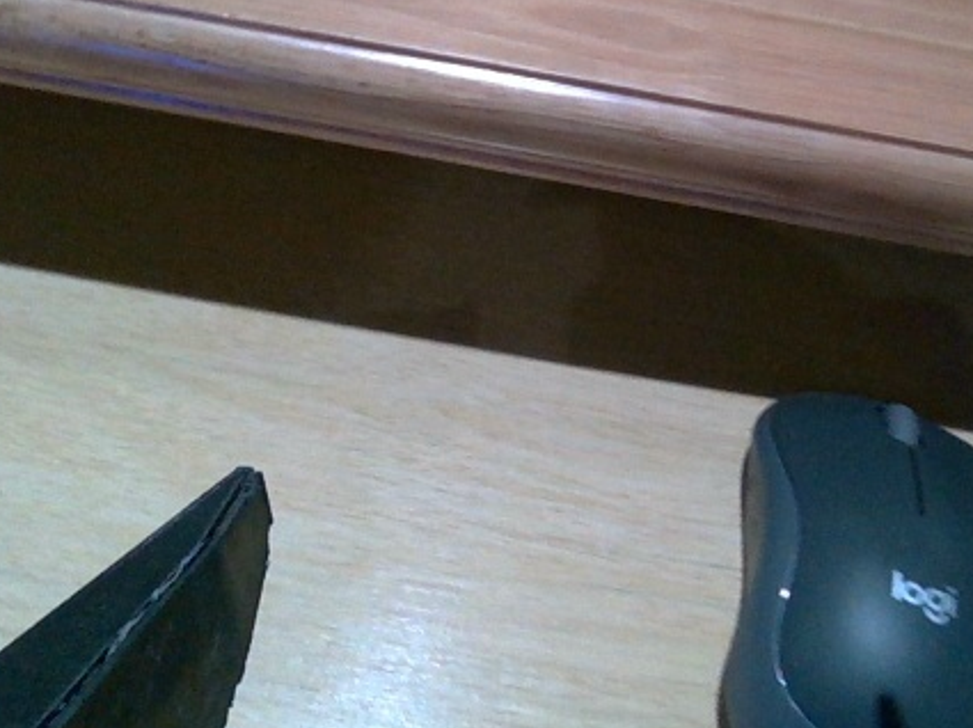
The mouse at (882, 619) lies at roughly 16.0 cm from the camera.
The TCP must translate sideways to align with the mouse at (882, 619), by 4.9 cm to the right.
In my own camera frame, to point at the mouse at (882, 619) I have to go down.
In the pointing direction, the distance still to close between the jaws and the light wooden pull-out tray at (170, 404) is 9.7 cm.
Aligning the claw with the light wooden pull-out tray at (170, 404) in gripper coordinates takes 9.9 cm to the left and 5.9 cm down.
